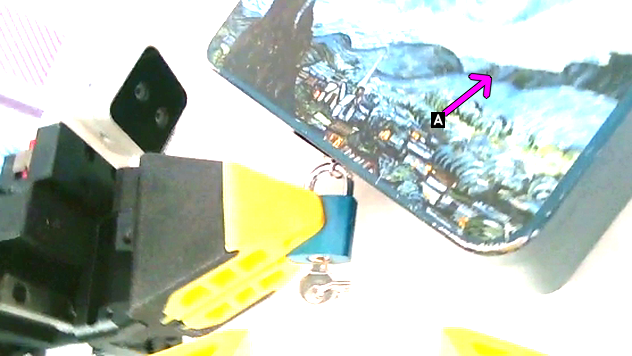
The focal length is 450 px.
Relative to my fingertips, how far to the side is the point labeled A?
0.041 m right
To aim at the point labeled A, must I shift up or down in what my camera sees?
up
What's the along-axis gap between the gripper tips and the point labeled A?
0.057 m
